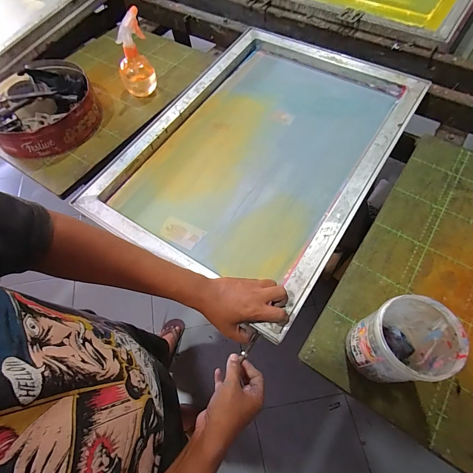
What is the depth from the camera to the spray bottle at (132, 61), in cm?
70.1
